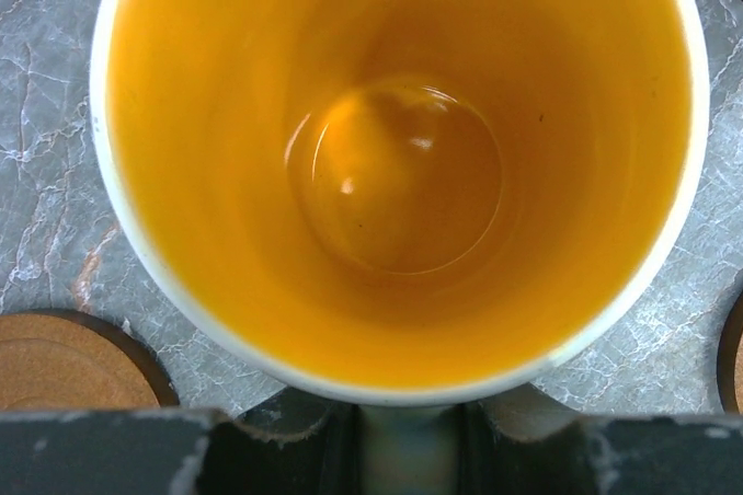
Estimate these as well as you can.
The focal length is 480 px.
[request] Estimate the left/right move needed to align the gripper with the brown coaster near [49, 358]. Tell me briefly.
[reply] From here, 14.6 cm left.
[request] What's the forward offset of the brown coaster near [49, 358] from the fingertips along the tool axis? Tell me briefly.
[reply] 1.1 cm in the pointing direction.
